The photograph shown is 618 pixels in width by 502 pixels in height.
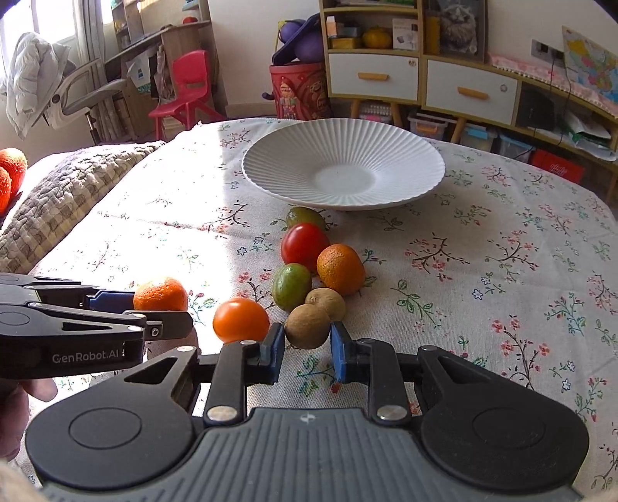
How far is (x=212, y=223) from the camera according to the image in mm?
277

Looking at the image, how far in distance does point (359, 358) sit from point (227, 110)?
1868mm

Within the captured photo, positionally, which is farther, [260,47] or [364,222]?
[260,47]

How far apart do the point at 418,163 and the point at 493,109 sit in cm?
92.5

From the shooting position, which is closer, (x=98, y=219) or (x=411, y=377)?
(x=411, y=377)

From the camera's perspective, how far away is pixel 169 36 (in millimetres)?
1083

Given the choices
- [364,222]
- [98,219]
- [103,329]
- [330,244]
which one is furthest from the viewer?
[98,219]

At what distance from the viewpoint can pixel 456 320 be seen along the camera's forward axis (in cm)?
18.1

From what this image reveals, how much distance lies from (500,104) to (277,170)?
1033 mm

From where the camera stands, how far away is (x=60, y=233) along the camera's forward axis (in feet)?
1.03

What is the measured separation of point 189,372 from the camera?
0.252 feet

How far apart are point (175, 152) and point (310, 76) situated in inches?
36.46

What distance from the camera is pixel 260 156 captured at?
11.83 inches

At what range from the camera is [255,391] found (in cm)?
15.8

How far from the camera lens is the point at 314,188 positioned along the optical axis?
0.29 meters

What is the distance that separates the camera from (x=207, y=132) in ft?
1.47

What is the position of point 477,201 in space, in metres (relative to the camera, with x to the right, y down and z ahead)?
(0.194, -0.069, 0.279)

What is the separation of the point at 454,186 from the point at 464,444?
1.061 feet

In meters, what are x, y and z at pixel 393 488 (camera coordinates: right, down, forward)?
(0.014, 0.037, 0.035)

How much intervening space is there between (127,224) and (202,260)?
0.14 meters

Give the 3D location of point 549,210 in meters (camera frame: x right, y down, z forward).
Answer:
(0.309, -0.067, 0.263)

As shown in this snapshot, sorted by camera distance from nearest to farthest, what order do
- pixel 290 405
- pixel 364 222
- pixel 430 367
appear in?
pixel 430 367 → pixel 290 405 → pixel 364 222

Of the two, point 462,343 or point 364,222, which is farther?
point 364,222
